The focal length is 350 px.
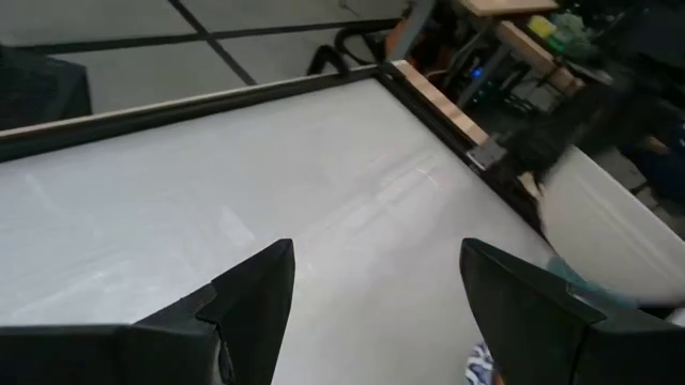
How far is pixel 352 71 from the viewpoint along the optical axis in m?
0.78

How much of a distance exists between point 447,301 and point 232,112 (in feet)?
1.46

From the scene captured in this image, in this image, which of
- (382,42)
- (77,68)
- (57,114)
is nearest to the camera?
(57,114)

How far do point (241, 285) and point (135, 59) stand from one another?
7.002 feet

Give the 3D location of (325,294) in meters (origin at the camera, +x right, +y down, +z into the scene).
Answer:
(-0.025, 0.124, 0.433)

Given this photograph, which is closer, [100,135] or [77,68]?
[100,135]

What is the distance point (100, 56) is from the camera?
5.540 ft

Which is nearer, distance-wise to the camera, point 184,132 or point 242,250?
point 242,250

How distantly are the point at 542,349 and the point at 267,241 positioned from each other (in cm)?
40.2

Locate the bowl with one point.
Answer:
[605, 224]

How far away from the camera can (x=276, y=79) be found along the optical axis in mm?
2191

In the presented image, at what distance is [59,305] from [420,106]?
755 millimetres

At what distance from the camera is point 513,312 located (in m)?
0.08

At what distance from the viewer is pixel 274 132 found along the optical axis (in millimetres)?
574

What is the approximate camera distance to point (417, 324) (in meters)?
0.46

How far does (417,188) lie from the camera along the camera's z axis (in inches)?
25.58

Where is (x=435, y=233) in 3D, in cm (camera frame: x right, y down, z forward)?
(15.2, 6.6, 59.1)

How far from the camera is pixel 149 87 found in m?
1.70
